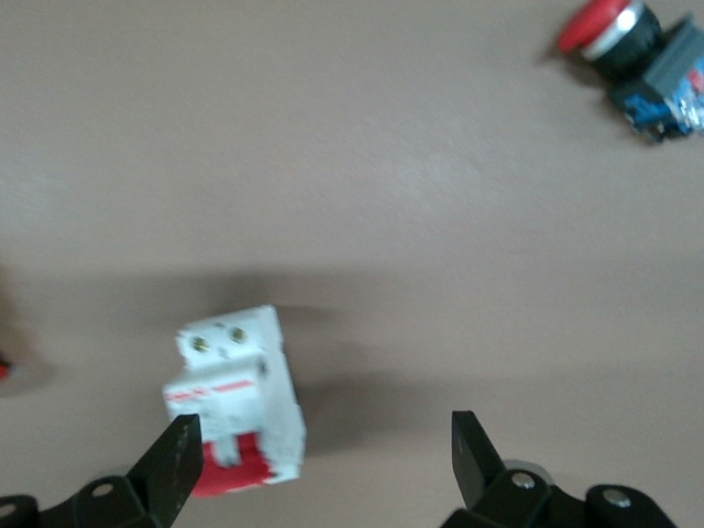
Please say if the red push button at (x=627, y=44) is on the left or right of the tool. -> The red push button at (x=627, y=44)? right.
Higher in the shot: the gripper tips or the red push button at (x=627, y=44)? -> In the shot, the red push button at (x=627, y=44) appears higher than the gripper tips.
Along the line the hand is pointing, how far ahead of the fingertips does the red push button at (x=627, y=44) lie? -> 4.4 centimeters more.
